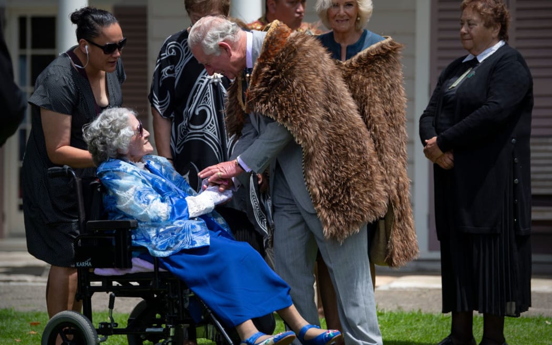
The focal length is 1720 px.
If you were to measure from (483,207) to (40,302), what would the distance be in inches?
201

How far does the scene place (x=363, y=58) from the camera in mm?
8414

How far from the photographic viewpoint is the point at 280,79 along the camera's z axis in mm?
7605

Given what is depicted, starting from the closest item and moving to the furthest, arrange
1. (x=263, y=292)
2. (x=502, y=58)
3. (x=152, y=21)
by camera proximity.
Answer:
1. (x=263, y=292)
2. (x=502, y=58)
3. (x=152, y=21)

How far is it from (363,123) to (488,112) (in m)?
1.14

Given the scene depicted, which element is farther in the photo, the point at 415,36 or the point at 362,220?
the point at 415,36

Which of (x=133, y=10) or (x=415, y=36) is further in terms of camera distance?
(x=133, y=10)

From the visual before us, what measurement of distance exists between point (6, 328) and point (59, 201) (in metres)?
2.36

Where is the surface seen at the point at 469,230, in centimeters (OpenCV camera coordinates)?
(101, 30, 902)

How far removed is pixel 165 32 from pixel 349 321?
8687mm

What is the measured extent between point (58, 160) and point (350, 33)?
5.44ft

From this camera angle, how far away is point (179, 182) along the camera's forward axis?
27.7 ft

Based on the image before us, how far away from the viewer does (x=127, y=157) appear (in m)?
8.11

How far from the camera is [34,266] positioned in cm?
1675

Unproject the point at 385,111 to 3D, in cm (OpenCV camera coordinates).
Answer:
(53, -30, 839)

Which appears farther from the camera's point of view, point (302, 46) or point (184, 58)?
point (184, 58)

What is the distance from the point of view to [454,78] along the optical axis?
944 cm

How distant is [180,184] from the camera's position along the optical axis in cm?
845

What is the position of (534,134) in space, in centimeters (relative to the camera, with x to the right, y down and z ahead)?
(233, -34, 1549)

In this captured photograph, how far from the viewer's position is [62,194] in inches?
342

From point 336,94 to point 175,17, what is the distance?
8.63 m

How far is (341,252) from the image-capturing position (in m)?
7.87

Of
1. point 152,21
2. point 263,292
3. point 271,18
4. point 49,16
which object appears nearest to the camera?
point 263,292
